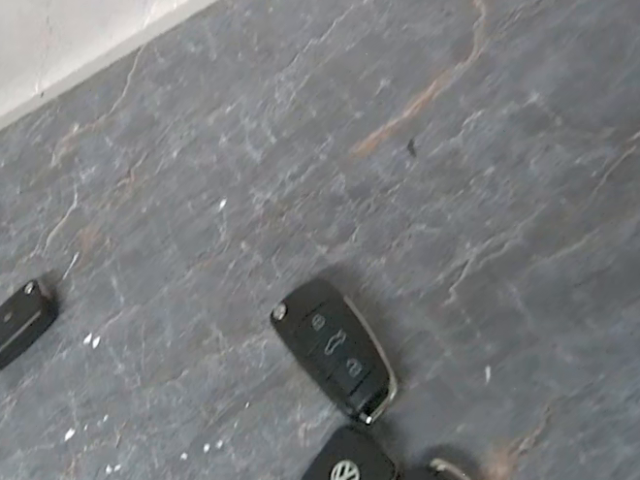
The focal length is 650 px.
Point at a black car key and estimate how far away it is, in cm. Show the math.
Location: (316, 321)
Edge pixels: (290, 292), (385, 407)
Apparent size = √((385 − 290)² + (407 − 292)²) = 149 px
Real size ≈ 6.8 cm
Depth = focal length × real size ÷ apparent size = 650 × 6.8 ÷ 149 = 29.7 cm
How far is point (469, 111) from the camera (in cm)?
32.5
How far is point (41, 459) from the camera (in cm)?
37.5
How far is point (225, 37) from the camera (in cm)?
43.8
